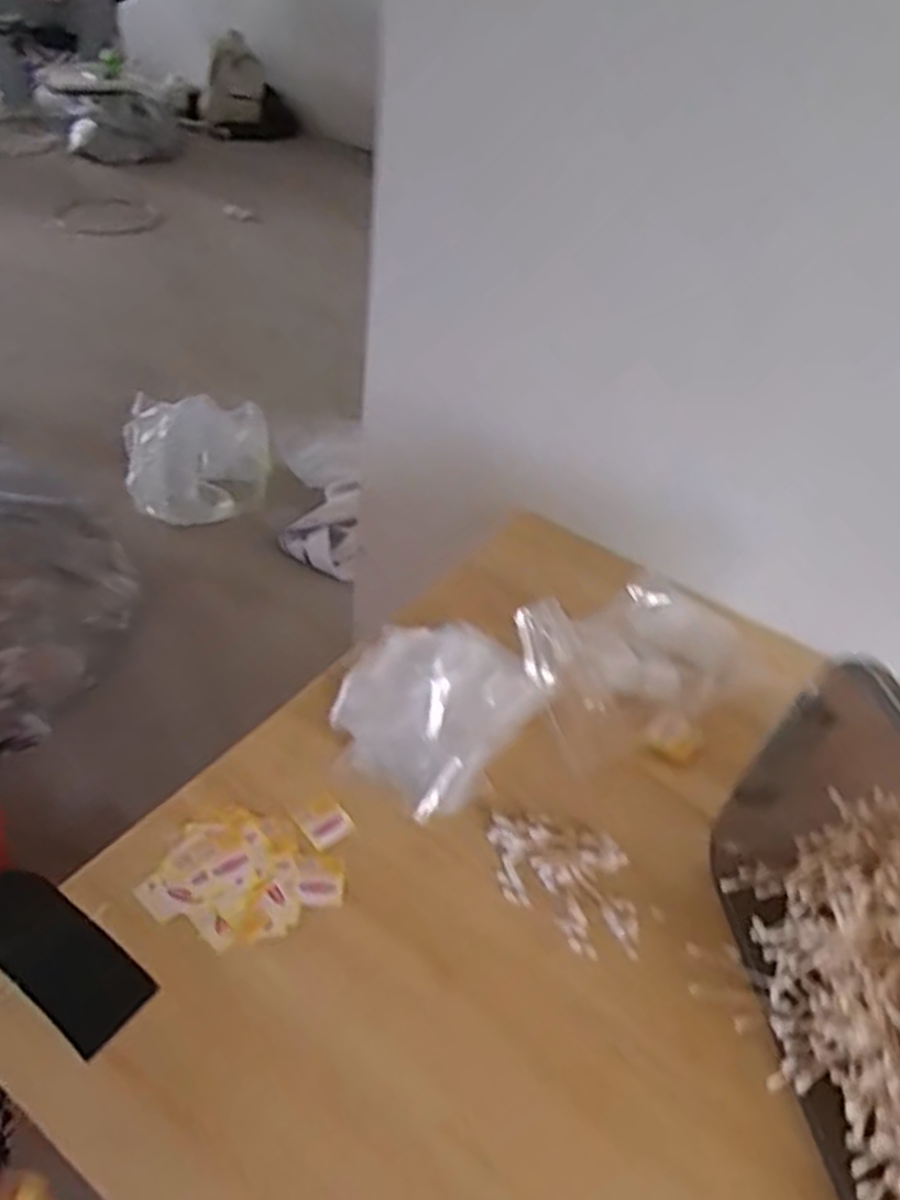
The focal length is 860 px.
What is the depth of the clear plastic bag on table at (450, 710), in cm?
81.5
